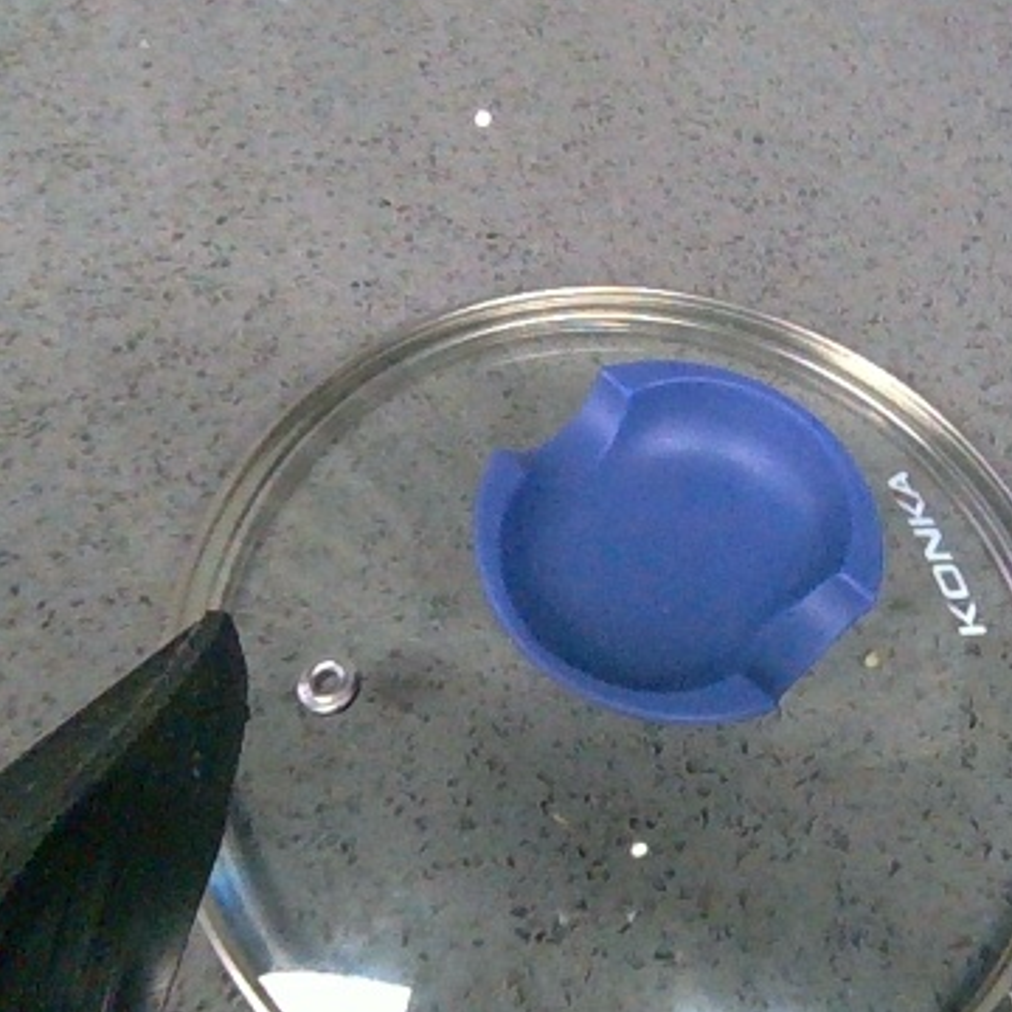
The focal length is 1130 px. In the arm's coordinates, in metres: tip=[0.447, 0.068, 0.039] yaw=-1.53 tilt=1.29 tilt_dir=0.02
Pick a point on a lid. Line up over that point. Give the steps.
Lid: pixel (484, 875)
Where the gripper would land: (564, 998)
Gap right in the image ~ -0.013 m
Gap up in the image ~ 0.018 m
Image right, in the arm's axes = (cos(yaw), sin(yaw)) = (cos(-1.53), sin(-1.53)) = (0.041, -0.999)
Image up, in the arm's axes = (-sin(yaw), cos(yaw)) = (0.999, 0.041)
Move = gap right * image right + gap up * image up = -0.013 * (0.041, -0.999) + 0.018 * (0.999, 0.041) = (0.017, 0.014) m
Target = tip + move = (0.447, 0.068) + (0.017, 0.014) = (0.464, 0.082) m
Distance to move = sqrt(0.017**2 + 0.014**2) = 0.022 m
Lined up before moving (within 0.02 m)? 0.022 >= 0.02, so no
